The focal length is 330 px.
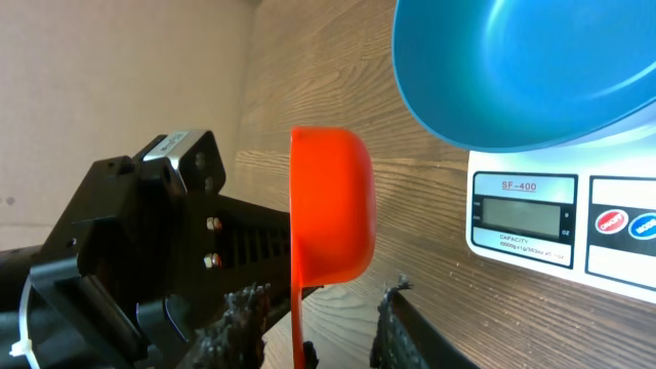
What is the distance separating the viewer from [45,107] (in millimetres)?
642

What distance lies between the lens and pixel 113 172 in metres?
0.13

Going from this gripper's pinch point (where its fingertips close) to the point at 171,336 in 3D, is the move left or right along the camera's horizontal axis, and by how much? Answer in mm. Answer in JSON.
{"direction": "left", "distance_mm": 52}

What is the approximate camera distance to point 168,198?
0.438 feet

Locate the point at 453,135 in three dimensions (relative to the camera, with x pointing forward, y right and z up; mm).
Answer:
(174, 67, 25)

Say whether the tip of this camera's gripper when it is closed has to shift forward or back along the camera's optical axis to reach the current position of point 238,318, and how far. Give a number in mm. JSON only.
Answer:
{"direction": "back", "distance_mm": 22}

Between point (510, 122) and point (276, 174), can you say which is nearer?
point (510, 122)

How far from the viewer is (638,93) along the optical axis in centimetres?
15.8

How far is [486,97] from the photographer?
21.2 centimetres

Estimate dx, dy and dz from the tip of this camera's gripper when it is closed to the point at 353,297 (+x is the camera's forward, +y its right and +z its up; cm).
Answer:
(29.4, 3.3, -9.9)

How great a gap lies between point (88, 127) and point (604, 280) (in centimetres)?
83.0

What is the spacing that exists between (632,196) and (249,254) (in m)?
0.19

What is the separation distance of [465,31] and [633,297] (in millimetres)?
186

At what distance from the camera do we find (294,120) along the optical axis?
57.3 centimetres

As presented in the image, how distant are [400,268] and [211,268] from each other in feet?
0.80

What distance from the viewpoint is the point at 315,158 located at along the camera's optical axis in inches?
4.37

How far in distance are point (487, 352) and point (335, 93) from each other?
351 millimetres

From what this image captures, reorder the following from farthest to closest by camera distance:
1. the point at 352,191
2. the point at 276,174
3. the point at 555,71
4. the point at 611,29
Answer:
the point at 276,174
the point at 555,71
the point at 611,29
the point at 352,191

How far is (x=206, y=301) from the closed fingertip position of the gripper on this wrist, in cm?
4.3

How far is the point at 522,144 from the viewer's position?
0.15m

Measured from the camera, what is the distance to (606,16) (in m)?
0.17

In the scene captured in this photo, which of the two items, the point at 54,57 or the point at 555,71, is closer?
the point at 555,71

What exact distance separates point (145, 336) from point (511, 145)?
0.17 meters

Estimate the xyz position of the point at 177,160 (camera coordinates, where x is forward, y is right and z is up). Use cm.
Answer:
(15.7, -7.0, 1.1)

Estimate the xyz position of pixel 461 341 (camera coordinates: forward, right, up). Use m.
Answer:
(0.265, 0.109, -0.128)

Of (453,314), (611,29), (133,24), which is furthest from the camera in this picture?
(133,24)

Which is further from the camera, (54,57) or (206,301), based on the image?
(54,57)
